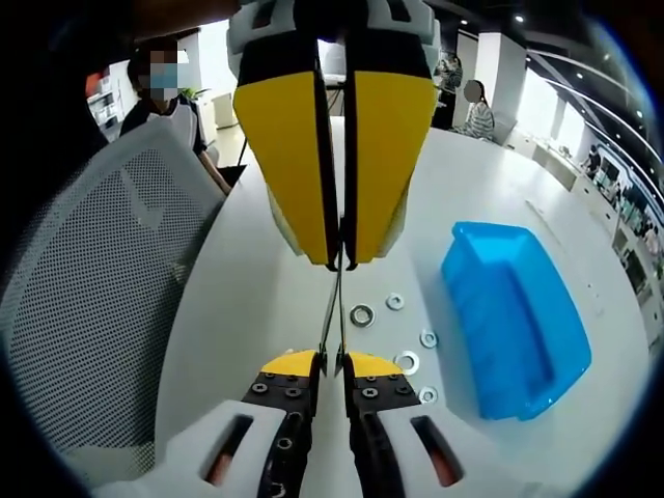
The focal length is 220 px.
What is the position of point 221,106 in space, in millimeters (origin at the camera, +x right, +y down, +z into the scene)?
(-1938, -2550, 2788)

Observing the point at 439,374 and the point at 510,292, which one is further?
the point at 510,292

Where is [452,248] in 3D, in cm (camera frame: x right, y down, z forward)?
(10.5, -0.5, 17.3)

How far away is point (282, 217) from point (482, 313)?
0.152 metres

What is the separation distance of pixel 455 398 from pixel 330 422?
0.092 metres

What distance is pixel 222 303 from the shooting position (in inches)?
6.58

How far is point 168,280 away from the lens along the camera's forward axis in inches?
7.22

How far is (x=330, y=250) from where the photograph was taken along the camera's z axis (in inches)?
1.90

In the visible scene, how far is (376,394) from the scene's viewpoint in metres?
0.066

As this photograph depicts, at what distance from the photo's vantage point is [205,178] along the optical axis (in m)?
0.249

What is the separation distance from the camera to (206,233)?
0.826 feet

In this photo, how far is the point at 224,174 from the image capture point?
0.759m

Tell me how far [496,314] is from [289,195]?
14.5 cm

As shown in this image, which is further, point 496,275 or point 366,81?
point 496,275

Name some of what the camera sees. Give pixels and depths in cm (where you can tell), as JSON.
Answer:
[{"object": "washers", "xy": [362, 315], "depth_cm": 16.6}, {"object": "table", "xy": [233, 341], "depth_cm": 14.5}, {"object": "blue container", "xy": [513, 311], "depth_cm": 16.1}, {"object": "tweezers", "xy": [330, 311]}]

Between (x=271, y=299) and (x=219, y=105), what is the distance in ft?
13.556

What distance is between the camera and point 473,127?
144.2cm

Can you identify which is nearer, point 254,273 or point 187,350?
point 187,350
